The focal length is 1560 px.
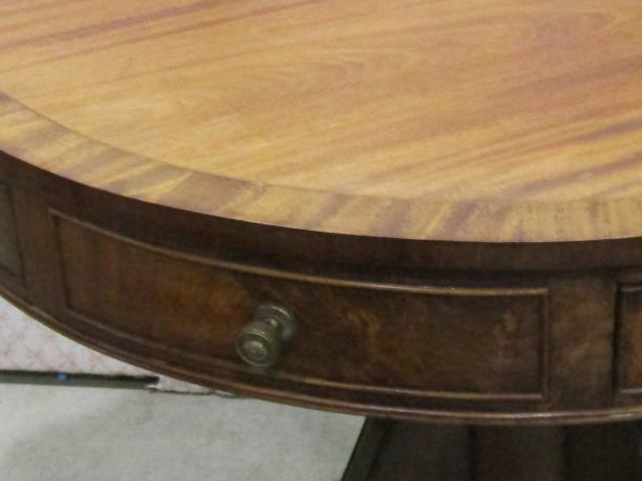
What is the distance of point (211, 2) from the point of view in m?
1.11

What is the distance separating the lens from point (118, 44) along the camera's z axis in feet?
3.49

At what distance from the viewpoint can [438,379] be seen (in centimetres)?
91

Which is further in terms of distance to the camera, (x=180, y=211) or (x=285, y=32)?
(x=285, y=32)

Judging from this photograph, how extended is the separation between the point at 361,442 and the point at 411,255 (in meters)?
0.63

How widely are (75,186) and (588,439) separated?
0.63 m

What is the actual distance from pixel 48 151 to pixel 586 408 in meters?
0.35

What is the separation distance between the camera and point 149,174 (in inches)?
35.9

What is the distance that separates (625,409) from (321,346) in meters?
0.19

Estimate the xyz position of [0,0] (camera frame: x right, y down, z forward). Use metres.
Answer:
(-0.22, -0.17, 1.14)

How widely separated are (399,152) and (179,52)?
20 centimetres

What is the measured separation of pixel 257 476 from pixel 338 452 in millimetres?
109

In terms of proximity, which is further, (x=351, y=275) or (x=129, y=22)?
(x=129, y=22)

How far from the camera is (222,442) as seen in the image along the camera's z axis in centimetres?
201

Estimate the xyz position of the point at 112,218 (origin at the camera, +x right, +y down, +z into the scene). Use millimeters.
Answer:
(-121, -12, 930)

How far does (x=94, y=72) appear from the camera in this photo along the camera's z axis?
103 cm

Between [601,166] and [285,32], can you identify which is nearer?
[601,166]

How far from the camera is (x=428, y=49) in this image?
1034mm

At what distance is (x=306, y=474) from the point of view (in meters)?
1.94

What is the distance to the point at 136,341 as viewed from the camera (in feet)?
3.23

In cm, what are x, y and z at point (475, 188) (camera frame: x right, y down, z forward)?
(9, -3, 87)
